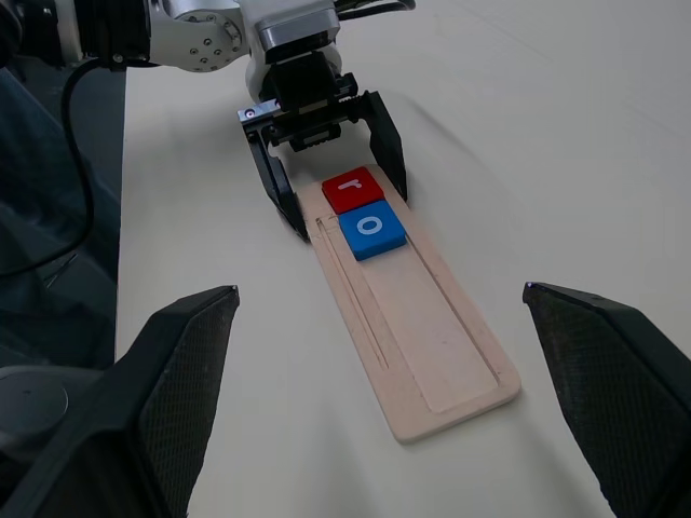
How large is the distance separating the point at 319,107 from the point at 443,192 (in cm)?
9.2

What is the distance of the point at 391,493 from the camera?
16.3cm

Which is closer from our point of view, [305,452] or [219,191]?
[305,452]

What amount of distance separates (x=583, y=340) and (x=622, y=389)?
12mm

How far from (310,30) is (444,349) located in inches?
6.33

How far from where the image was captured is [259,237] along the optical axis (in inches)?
10.33

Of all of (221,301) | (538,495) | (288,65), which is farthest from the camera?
(288,65)

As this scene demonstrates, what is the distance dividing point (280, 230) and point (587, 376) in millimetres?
208

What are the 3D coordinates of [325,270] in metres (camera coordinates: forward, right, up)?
(0.236, -0.008, -0.006)

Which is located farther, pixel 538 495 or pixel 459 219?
pixel 459 219

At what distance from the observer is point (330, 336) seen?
8.31 inches

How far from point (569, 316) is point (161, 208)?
0.28 m

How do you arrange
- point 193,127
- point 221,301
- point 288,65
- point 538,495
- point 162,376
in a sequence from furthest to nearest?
1. point 193,127
2. point 288,65
3. point 538,495
4. point 221,301
5. point 162,376

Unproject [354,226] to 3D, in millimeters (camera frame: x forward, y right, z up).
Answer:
(246, 8, 19)

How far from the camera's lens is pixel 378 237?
23.7cm

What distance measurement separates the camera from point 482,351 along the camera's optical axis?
19.3 cm

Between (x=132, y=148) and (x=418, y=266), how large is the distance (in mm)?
269

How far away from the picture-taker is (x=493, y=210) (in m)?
0.25

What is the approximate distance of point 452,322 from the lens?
0.672ft

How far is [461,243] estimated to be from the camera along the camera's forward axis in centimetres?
23.8

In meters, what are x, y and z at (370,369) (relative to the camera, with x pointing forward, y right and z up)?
(0.196, 0.014, -0.051)

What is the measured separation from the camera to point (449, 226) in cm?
24.7

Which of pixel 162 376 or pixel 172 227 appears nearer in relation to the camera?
pixel 162 376
